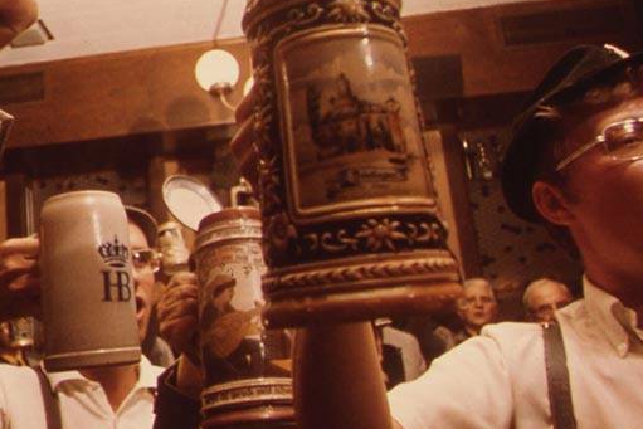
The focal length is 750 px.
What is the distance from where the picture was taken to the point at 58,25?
17.4ft

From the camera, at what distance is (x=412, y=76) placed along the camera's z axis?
878mm

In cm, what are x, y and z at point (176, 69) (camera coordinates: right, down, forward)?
(-115, -114, 583)

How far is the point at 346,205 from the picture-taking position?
78 centimetres

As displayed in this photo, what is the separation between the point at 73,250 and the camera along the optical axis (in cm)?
127

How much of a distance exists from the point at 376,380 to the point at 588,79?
2.98 ft

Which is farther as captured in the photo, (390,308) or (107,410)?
(107,410)

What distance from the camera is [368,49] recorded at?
823 mm

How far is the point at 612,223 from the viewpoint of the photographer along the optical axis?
63.5 inches

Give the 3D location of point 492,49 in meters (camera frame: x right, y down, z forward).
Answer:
(1.31, -1.28, 6.00)

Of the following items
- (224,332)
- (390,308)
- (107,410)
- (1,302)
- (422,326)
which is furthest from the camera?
(422,326)

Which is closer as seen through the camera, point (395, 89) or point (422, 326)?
point (395, 89)

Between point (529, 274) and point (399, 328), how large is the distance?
1.67 metres

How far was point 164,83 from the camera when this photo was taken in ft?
19.1

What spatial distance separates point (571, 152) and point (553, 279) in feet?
15.0

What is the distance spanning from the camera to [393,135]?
802mm

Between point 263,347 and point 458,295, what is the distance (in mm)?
413

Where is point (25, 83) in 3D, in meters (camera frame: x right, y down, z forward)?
(-2.38, -1.05, 5.80)

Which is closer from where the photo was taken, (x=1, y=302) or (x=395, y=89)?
(x=395, y=89)

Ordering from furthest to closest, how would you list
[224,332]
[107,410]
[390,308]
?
[107,410]
[224,332]
[390,308]

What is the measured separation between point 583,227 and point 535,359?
317 millimetres

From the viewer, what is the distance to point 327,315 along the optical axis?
768mm

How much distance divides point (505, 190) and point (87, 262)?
113cm
